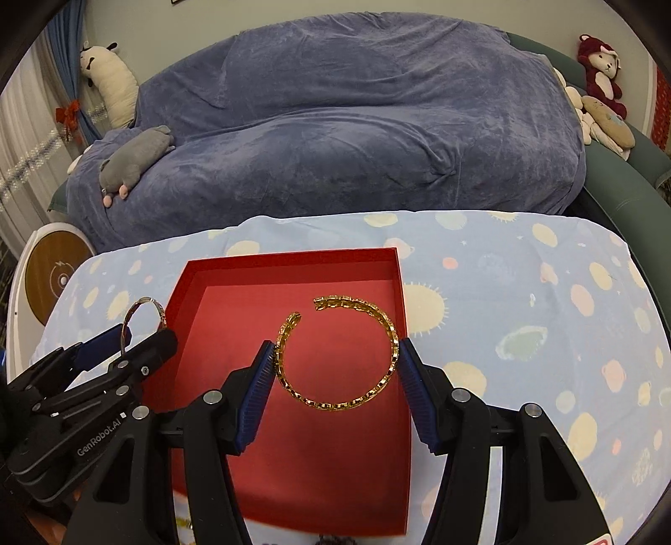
Q1. Please report the distance between the lens and the red box at <293, 257>. (Unit: cm)
A1. 26.2 cm

Q2. Please report the distance between the lens and the point at <292, 362>. (Unit: cm)
A2. 23.7 cm

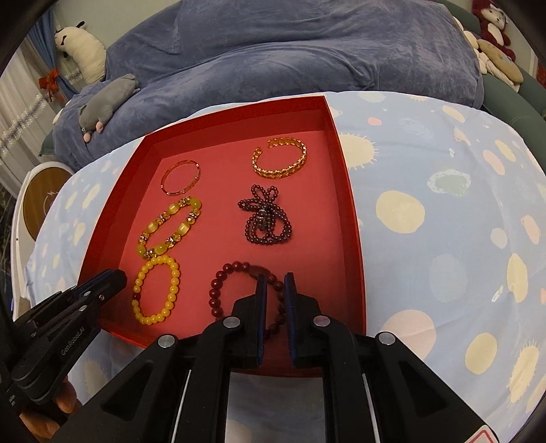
Q3. Please report the distance between the lens and the point at <201, 78>. (Unit: cm)
A3. 62.6 cm

Q4. Please report the distance between the lens and the point at <342, 154>. (Unit: cm)
A4. 13.7 cm

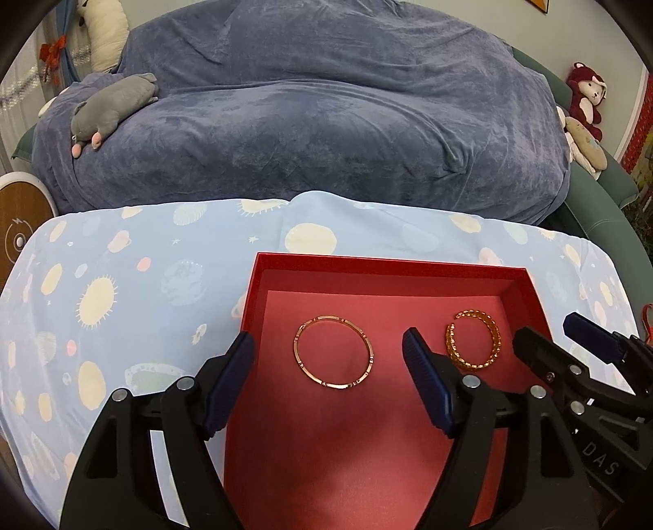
Q5. Please report the distance between the lens and the blue-grey throw at <317, 122>. (Unit: cm)
A5. 58.2 cm

Q6. Please report the distance between the lens and the point at <218, 167>. (Unit: cm)
A6. 60.8 cm

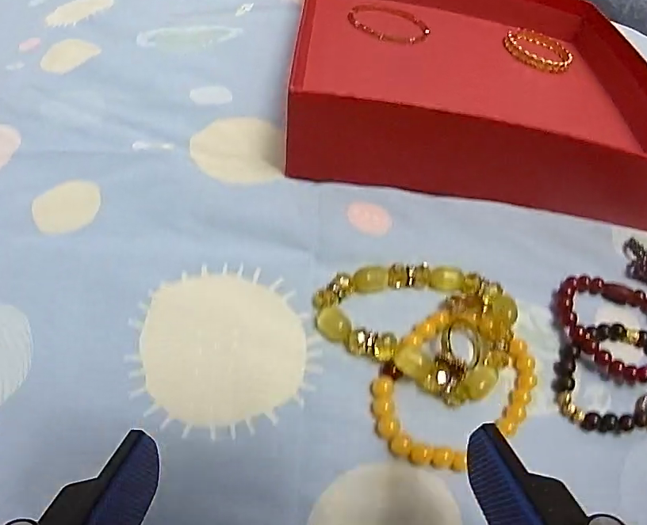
Q7. Please report the distance between the lens and the point at <352, 415>. (Unit: cm)
A7. 15.9 cm

Q8. Please report the distance between the lens and the point at <264, 372>. (Unit: cm)
A8. 16.6 cm

